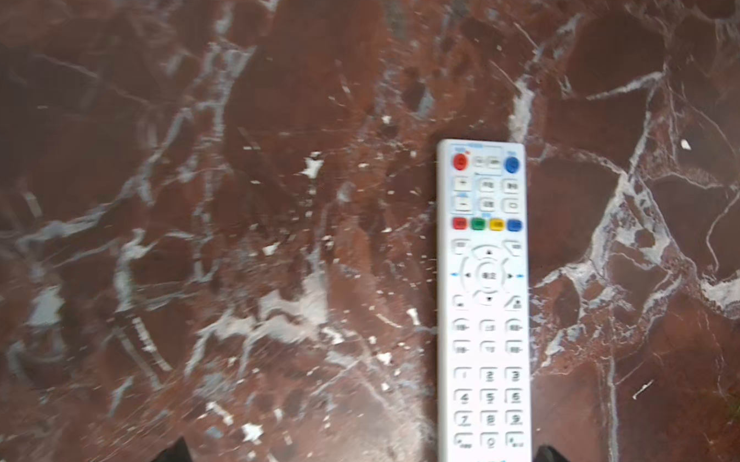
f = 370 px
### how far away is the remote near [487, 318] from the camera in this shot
20.2cm

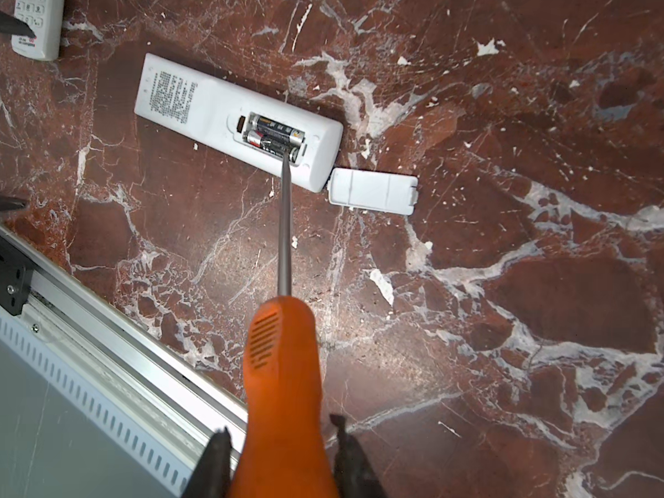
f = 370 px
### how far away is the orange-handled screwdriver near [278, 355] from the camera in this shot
8.9cm

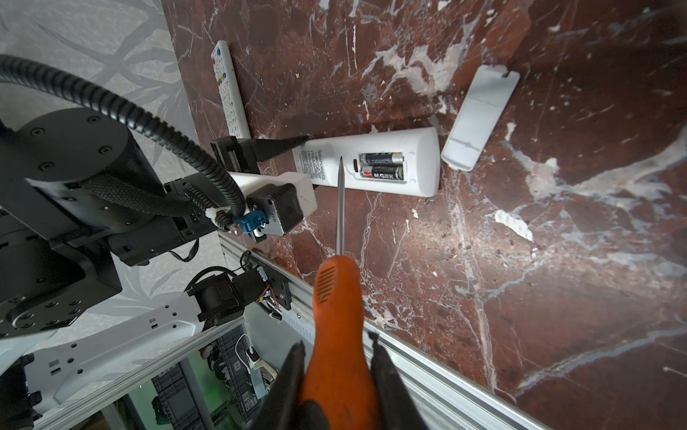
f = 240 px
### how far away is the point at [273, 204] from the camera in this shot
16.8cm

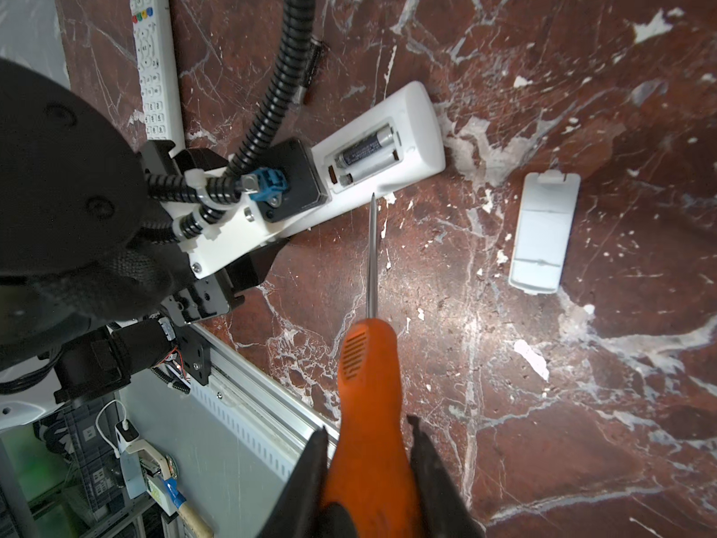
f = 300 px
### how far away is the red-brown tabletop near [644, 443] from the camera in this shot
15.8cm

